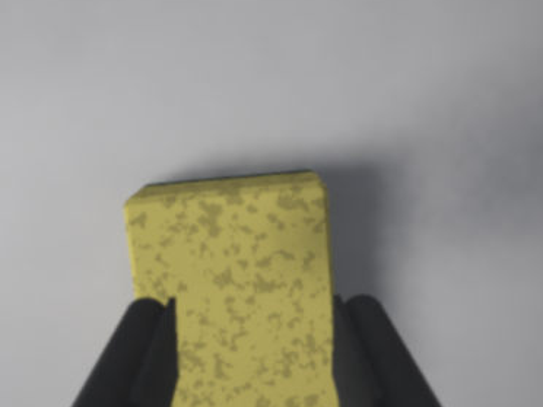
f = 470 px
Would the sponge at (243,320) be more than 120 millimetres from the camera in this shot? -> yes
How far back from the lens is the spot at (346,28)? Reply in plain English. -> The spot at (346,28) sits 176 millimetres from the camera.
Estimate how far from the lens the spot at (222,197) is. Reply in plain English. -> The range from the camera to the spot at (222,197) is 158 millimetres.
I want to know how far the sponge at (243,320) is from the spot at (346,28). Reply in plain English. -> The spot at (346,28) lies at a distance from the sponge at (243,320) of about 115 millimetres.
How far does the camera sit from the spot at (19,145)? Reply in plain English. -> Relative to the camera, the spot at (19,145) sits at a depth of 180 millimetres.
